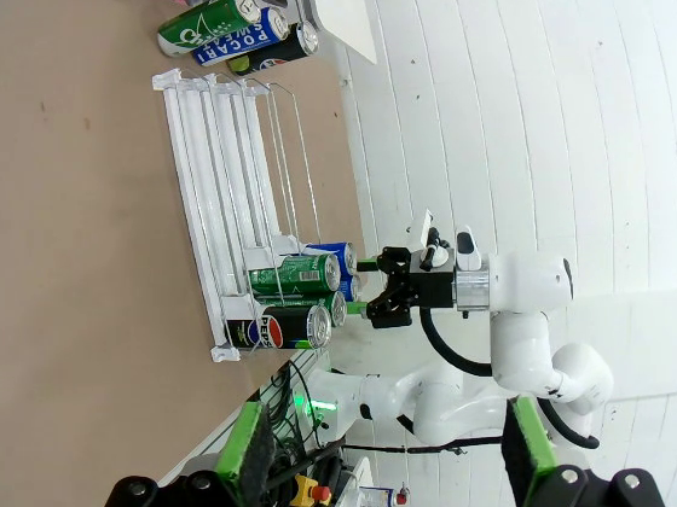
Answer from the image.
1. How far back from the lens is the blue can seen at [271, 29], in centimetres? A rough figure will do. Use a full sentence.
From the lens, the blue can seen at [271, 29] is about 53 centimeters away.
2. How far back from the lens is the rack, in centimetres? A rough figure will do. Use a full sentence.
From the lens, the rack is about 58 centimeters away.
3. How far back from the lens is the black can seen at [288, 327], in centimetres? A rough figure will do. Use a full sentence.
From the lens, the black can seen at [288, 327] is about 53 centimeters away.
4. width of the black can seen at [288, 327], in centimetres? A rough figure will do. Use a full sentence.
The true width of the black can seen at [288, 327] is 5 centimeters.
5. Give the true size of the black can seen at [288, 327] along its longest axis. Give it in centimetres. A rough figure will do. Use a full sentence.
Physically, the black can seen at [288, 327] is about 14 centimeters in length.
